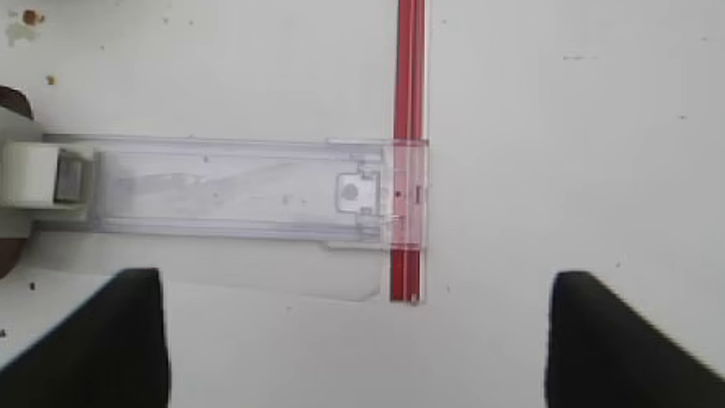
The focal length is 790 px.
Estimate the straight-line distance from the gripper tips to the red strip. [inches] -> 6.3
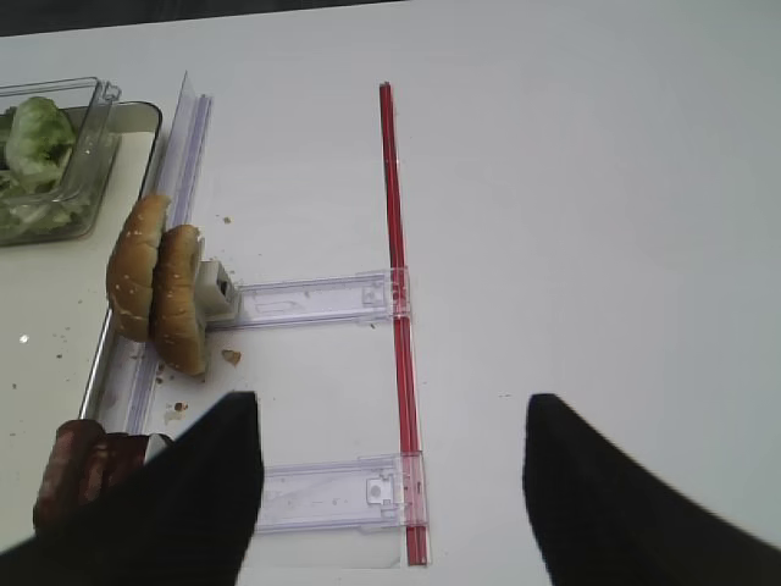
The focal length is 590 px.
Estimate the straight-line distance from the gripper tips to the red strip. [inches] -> 10.5
